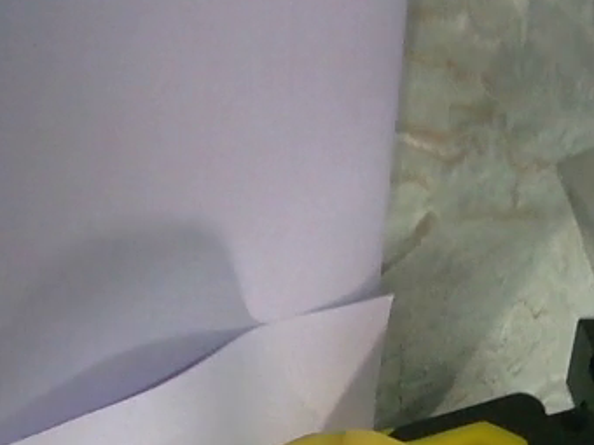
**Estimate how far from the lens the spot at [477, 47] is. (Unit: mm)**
174 millimeters

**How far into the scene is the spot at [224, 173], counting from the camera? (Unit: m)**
0.126 meters

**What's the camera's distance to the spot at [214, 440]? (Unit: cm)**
13.9 centimeters

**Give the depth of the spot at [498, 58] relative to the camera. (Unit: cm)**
18.3 centimeters

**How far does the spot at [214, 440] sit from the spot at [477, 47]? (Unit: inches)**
4.5 inches

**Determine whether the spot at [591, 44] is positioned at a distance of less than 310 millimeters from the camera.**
yes

